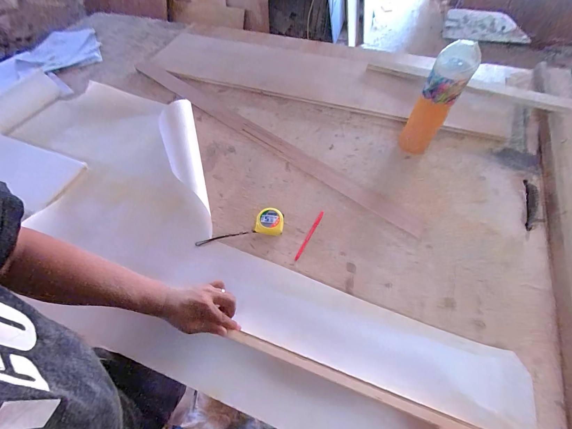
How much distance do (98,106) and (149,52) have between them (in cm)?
35.4

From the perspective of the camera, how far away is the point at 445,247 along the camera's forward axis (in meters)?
0.607

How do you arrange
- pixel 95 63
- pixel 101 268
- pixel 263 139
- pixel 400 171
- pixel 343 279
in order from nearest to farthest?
pixel 101 268, pixel 343 279, pixel 400 171, pixel 263 139, pixel 95 63

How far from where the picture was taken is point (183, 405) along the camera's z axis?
1.093m

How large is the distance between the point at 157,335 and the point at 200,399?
84.1 centimetres

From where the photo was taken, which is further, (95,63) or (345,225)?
(95,63)

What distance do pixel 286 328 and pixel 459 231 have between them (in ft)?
1.529

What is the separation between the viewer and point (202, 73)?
1.209 meters

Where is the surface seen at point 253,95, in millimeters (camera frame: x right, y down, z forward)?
(-114, -419, 912)

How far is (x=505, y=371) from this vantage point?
465 millimetres

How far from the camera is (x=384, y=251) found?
608mm

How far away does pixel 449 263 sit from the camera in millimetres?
588

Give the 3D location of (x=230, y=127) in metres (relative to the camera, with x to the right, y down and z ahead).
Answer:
(-0.180, -0.283, 0.847)

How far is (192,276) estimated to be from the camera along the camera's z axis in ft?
1.972

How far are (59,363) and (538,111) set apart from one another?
1.183m

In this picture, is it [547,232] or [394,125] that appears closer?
[547,232]

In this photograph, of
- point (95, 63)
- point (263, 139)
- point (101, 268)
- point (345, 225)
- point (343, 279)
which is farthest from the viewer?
point (95, 63)

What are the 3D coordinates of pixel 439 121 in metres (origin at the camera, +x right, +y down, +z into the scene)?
(0.386, -0.235, 0.654)

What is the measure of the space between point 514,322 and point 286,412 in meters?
0.477

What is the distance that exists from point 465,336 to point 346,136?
0.581 metres

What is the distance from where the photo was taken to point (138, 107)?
2.964ft

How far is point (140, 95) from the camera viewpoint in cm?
92.8

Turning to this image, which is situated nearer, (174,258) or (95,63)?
(174,258)
